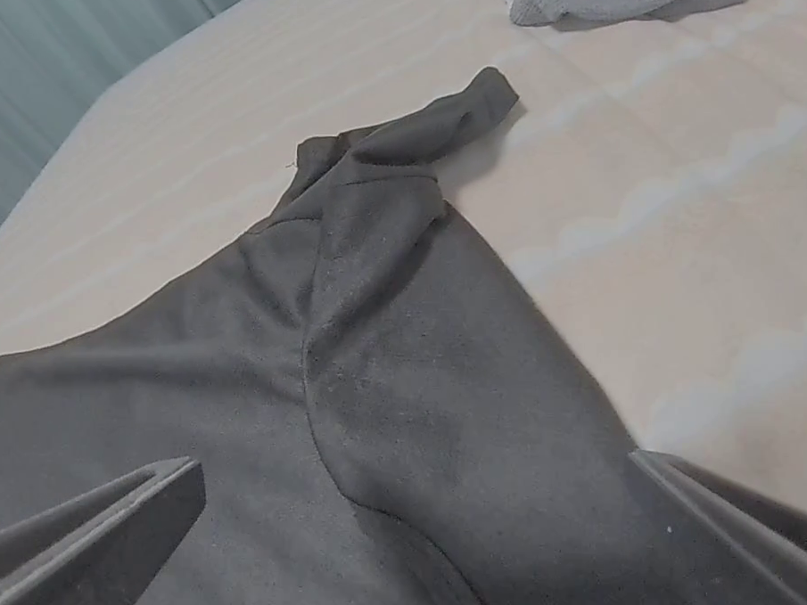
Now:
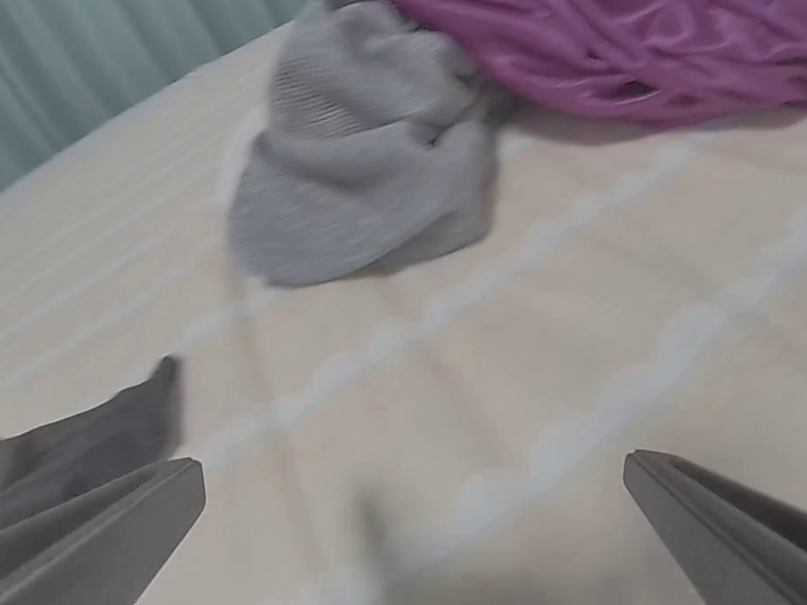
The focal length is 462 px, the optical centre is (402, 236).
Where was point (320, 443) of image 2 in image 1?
[661, 98]
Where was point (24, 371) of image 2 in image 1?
[294, 119]
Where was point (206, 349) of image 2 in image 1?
[520, 65]
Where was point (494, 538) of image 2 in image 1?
out of view
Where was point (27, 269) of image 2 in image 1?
[248, 72]
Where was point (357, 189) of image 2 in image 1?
out of view
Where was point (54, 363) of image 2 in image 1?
[334, 105]
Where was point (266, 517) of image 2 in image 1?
[631, 139]
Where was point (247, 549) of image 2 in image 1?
[621, 157]
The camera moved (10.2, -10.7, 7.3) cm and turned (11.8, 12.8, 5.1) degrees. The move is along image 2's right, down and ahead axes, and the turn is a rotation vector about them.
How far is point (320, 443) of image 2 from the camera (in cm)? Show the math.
Match in image 1: (661, 98)
Lens distortion: too large to triangulate
Estimated depth: about 16.0 cm
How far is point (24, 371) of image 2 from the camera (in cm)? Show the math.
Match in image 1: (294, 119)
Lens distortion: too large to triangulate
Estimated depth: about 26.8 cm
